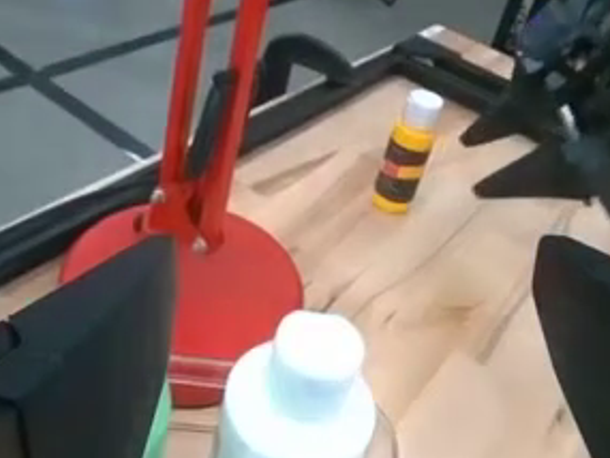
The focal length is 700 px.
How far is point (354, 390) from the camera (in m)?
0.216
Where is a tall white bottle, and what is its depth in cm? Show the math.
Pixel: (296, 422)
Edge pixels: (224, 406), (371, 435)
Size in pixels = sqrt((371 - 224)^2 + (435 - 406)^2) = 150 px
Actual size: about 4.7 cm
Distance = focal length * actual size / size in pixels = 700 * 4.7 / 150 = 21.9 cm
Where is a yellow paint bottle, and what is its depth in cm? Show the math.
Pixel: (416, 127)
Edge pixels: (386, 211), (429, 92)
Size in pixels = sqrt((429 - 386)^2 + (211 - 92)^2) = 127 px
Actual size: about 10.3 cm
Distance = focal length * actual size / size in pixels = 700 * 10.3 / 127 = 56.8 cm
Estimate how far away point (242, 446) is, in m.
0.213
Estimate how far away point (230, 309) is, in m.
0.400
